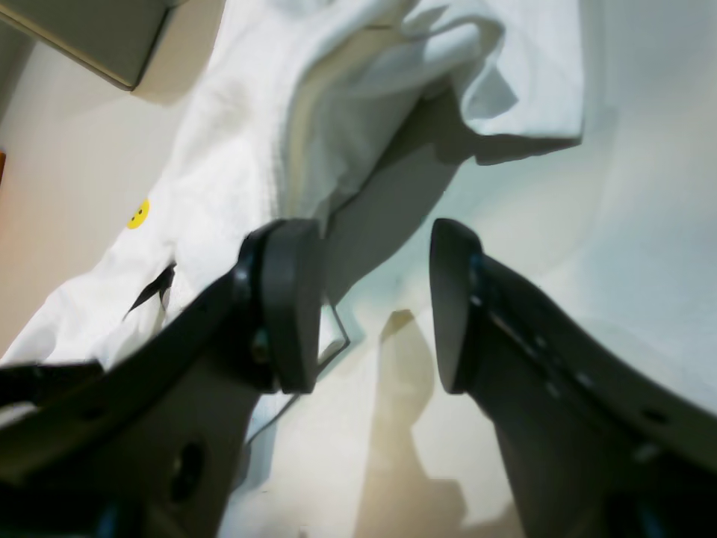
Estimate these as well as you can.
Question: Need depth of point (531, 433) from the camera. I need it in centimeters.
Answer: 6.9 centimeters

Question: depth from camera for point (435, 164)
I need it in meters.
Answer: 0.188 meters

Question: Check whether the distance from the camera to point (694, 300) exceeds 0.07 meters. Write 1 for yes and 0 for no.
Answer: 1

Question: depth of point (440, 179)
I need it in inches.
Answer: 7.3 inches

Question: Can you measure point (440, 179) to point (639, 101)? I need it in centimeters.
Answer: 8.1 centimeters

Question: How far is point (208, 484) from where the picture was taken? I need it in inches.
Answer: 3.0 inches

